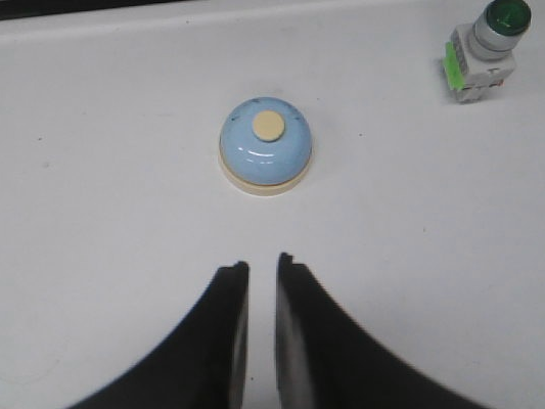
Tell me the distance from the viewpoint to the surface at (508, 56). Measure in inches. 12.5 inches
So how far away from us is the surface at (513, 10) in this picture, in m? 0.288 meters
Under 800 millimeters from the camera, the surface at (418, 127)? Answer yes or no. yes
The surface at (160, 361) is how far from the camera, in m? 0.077 meters
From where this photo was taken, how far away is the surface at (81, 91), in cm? 34.8 centimeters
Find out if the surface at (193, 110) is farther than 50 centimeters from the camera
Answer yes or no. no
